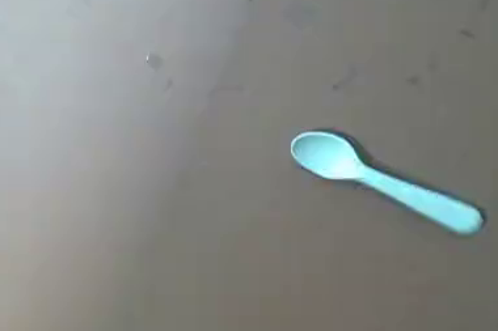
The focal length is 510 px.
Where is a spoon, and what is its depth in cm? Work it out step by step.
Location: (383, 182)
Edge pixels: (295, 137), (479, 229)
Span in pixels = √((479 − 295)² + (229 − 137)²) = 206 px
True span ≈ 16.2 cm
Depth = focal length × true span ÷ span in pixels = 510 × 16.2 ÷ 206 = 40.1 cm
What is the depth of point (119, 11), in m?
0.362
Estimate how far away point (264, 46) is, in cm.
35.9
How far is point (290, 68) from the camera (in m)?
0.364
